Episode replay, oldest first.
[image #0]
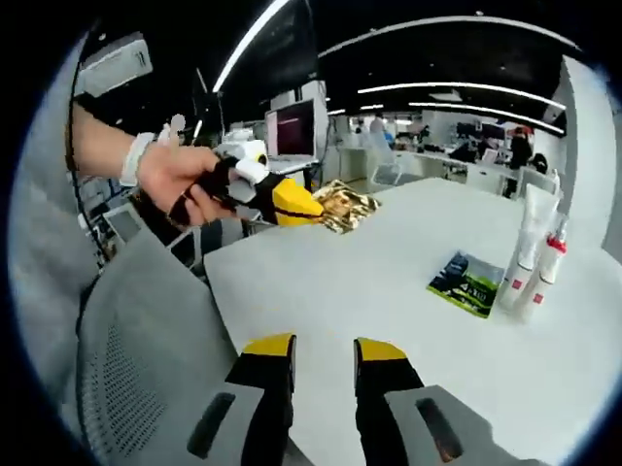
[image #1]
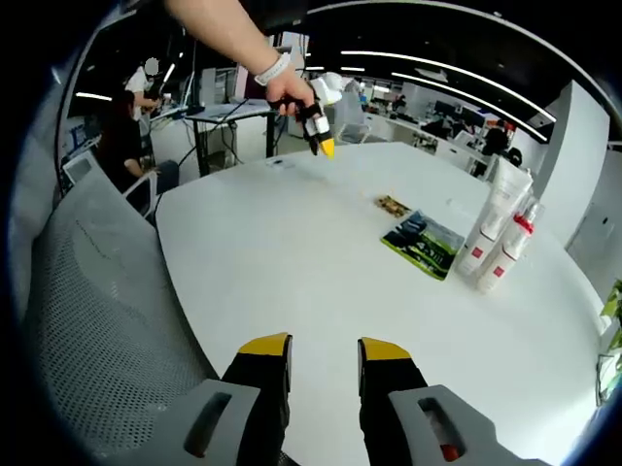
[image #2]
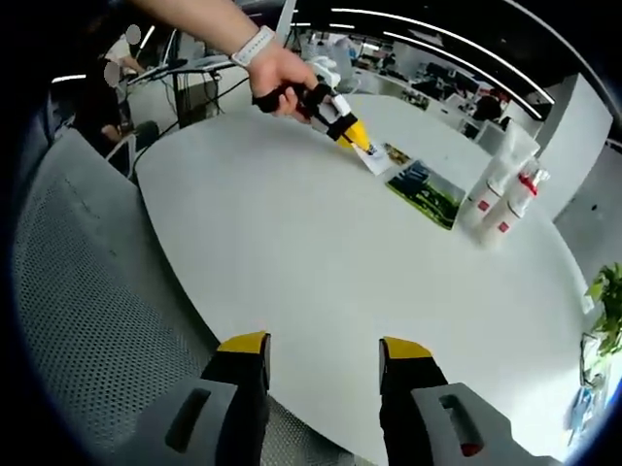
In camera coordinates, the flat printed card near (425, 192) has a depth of 285 mm.
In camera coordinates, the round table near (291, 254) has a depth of 186 mm.
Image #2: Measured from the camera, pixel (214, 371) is 64 mm away.
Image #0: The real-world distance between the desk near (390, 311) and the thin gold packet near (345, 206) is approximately 164 mm.
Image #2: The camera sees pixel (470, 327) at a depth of 168 mm.
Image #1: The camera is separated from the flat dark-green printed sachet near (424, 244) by 304 mm.
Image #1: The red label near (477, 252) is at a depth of 230 mm.
